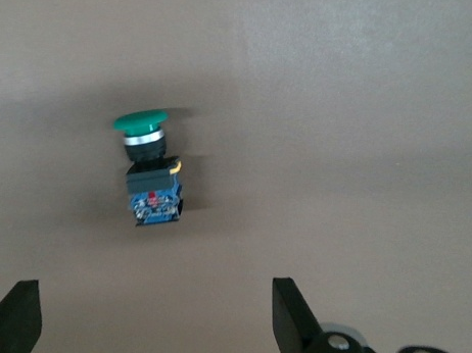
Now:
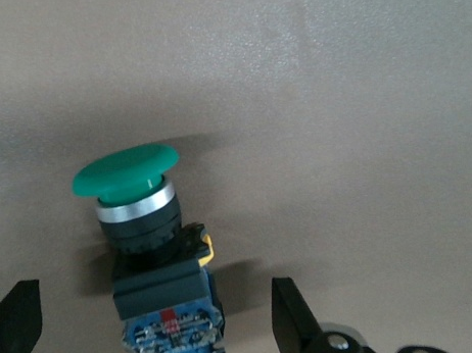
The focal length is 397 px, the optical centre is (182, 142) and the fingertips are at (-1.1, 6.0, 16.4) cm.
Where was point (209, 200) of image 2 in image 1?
[184, 145]
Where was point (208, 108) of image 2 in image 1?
[193, 93]
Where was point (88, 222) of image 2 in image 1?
[117, 145]
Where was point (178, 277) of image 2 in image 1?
[159, 176]
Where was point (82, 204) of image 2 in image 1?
[115, 135]
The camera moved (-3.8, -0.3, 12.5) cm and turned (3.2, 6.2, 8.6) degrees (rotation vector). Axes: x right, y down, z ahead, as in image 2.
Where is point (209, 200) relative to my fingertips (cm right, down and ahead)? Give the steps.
Same point in image 1: (184, 145)
Lens distortion: small
With the camera's turn undone = (184, 145) rotated by (-3.2, -6.2, -8.6) degrees = (143, 170)
Shift in x = 143 - 209 = -66 px
Pixels from centre = 143 - 182 = -39 px
Depth = (focal length * move right - pixels from centre * move ahead) / shift = (397 * (-3.8) - (-39) * 12.5) / (-66) = (-1508.6 - (-487.5)) / (-66) = -1021.1 / (-66) = 15.5 cm
Right of the camera = (x - centre x) * depth / focal length = (209 - 182) * 15.5 / 397 = 1.1 cm
Down from the camera = (y - centre y) * depth / focal length = (200 - 142) * 15.5 / 397 = 2.3 cm
From the fingertips = (right, down, depth) - fingertips = (1.1, 2.3, 15.5) - (-1.1, 6.0, 16.4) = (2.2, -3.7, -0.9) cm
Between the fingers? no
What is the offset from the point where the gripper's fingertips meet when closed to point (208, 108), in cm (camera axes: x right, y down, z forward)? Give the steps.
Same point in image 1: (193, 93)
Lens distortion: small
With the camera's turn undone = (193, 93) rotated by (-3.2, -6.2, -8.6) degrees = (144, 117)
Shift in x = 144 - 208 = -64 px
Pixels from centre = 144 - 182 = -38 px
Depth = (focal length * move right - pixels from centre * move ahead) / shift = (397 * (-3.8) - (-38) * 12.5) / (-64) = (-1508.6 - (-475)) / (-64) = -1033.6 / (-64) = 16.1 cm
Right of the camera = (x - centre x) * depth / focal length = (208 - 182) * 16.1 / 397 = 1.1 cm
Down from the camera = (y - centre y) * depth / focal length = (108 - 142) * 16.1 / 397 = -1.4 cm
From the fingertips = (right, down, depth) - fingertips = (1.1, -1.4, 16.1) - (-1.1, 6.0, 16.4) = (2.2, -7.4, -0.3) cm
Between the fingers? no
